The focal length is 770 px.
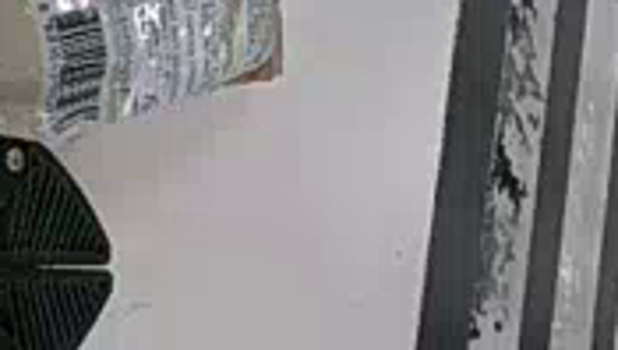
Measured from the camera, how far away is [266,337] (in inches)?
13.35

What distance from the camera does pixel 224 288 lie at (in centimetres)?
31.8

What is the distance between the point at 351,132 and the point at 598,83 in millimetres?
3148

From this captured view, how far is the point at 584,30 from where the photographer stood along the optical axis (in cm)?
310.8

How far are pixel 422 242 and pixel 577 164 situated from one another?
2801mm

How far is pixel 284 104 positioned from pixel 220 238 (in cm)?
7.2

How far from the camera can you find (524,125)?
2.58m

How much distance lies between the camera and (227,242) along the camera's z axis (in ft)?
1.05

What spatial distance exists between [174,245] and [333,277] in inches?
4.24

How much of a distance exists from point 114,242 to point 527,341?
2.59m

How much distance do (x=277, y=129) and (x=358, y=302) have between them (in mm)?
107

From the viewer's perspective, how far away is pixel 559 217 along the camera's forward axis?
2.88 meters

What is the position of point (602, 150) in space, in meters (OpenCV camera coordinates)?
(1.285, -0.106, 3.330)

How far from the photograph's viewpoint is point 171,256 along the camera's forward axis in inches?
11.63

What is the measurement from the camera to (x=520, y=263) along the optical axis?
8.462 ft

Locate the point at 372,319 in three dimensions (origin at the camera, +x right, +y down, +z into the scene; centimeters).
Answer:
(3.5, 7.9, 41.1)

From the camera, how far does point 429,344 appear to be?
2.04 metres

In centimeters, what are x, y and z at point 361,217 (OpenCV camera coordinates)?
(2.8, 2.3, 40.2)
